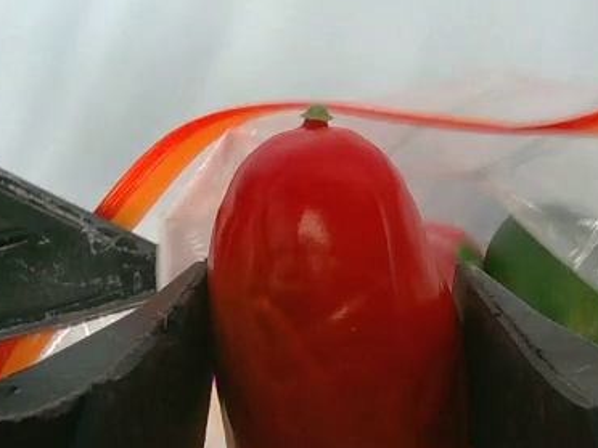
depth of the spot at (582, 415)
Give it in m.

0.07

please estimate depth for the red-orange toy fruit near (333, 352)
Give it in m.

0.12

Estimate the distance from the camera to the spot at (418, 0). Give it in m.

0.39

